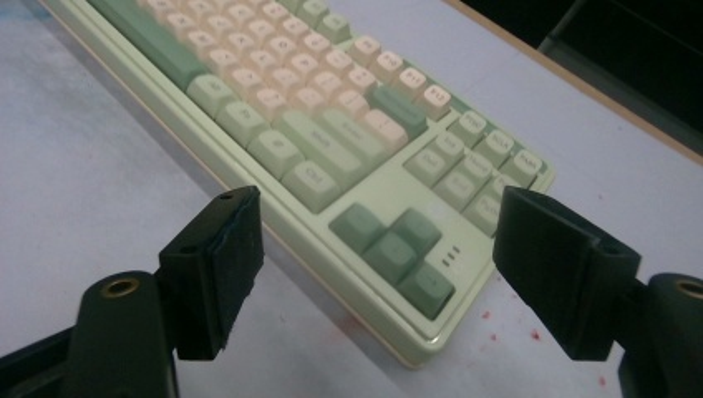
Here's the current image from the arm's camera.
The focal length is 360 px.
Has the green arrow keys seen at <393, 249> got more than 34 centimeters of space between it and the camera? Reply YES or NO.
NO
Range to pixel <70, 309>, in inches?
about 5.0 inches
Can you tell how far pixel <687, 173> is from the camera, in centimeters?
about 34.6 centimeters
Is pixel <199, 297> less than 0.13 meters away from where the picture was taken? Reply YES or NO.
YES
